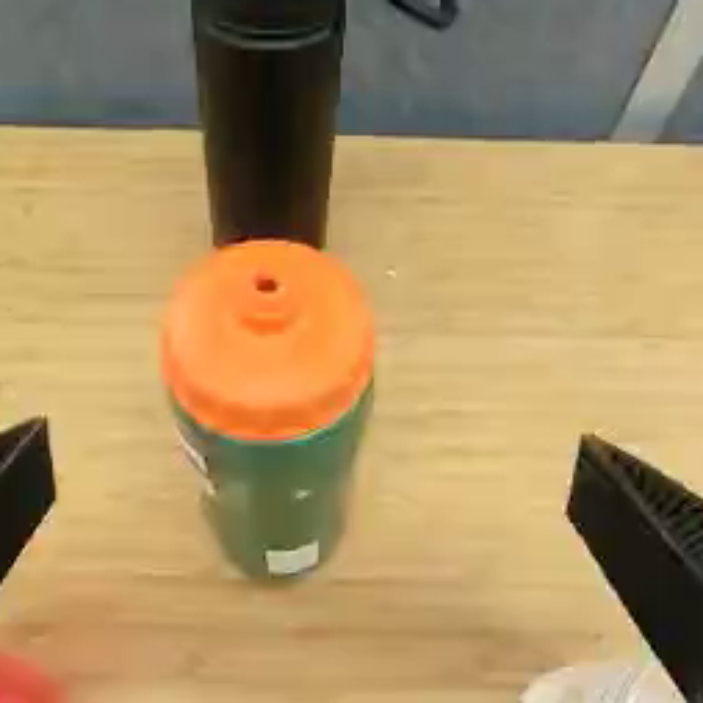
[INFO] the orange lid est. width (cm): 6
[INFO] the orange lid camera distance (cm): 19
